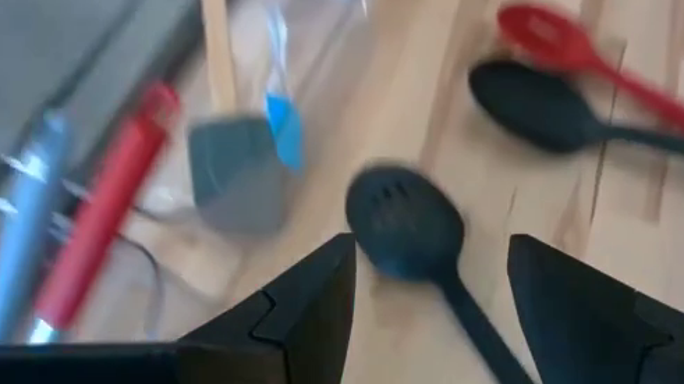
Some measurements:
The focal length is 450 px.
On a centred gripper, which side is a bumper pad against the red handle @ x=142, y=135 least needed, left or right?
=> right
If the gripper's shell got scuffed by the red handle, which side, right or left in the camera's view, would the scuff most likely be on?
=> left
